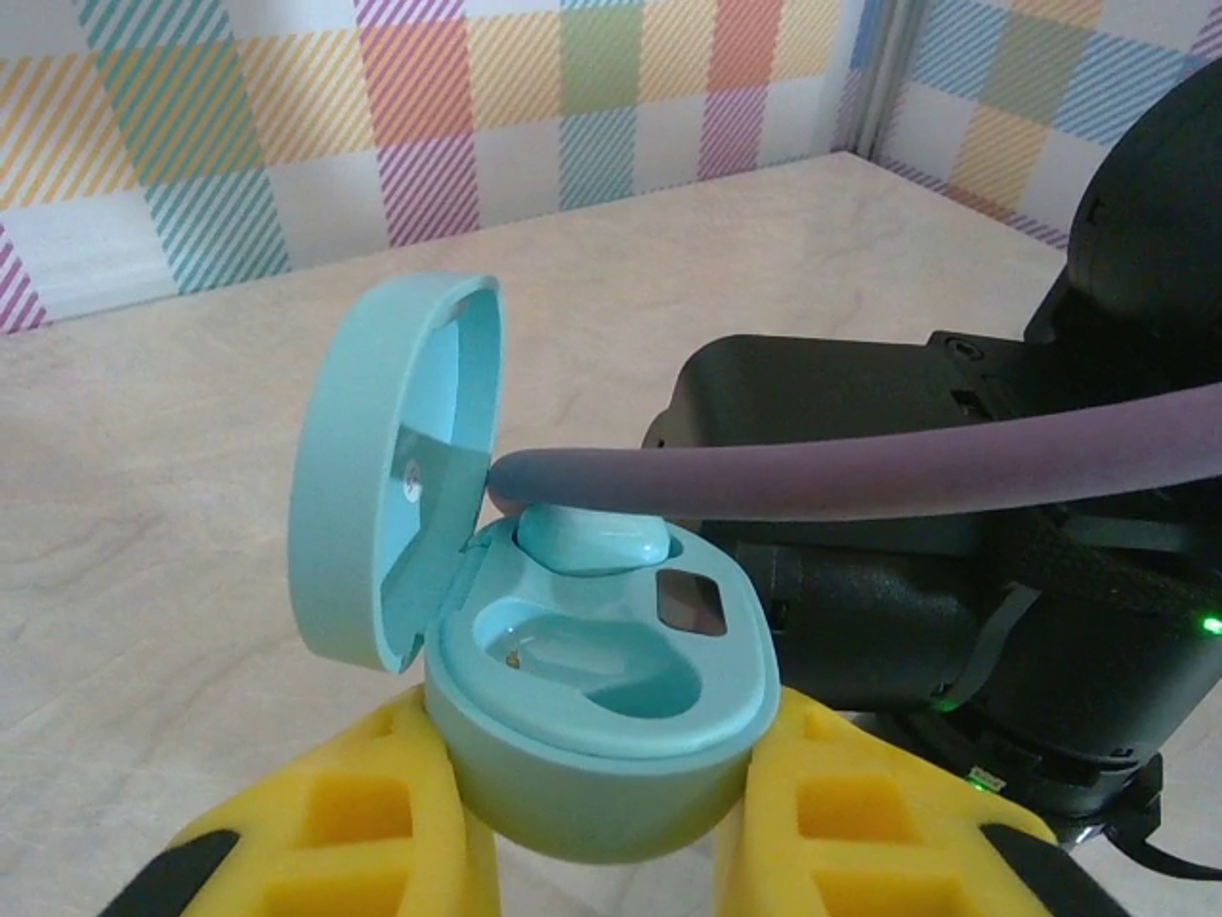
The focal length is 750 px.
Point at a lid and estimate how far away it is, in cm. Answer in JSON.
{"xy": [350, 535], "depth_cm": 6.3}
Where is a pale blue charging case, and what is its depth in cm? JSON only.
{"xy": [600, 726], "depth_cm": 6.7}
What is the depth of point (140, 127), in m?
0.51
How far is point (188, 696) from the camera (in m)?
0.33
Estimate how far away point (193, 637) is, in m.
0.35
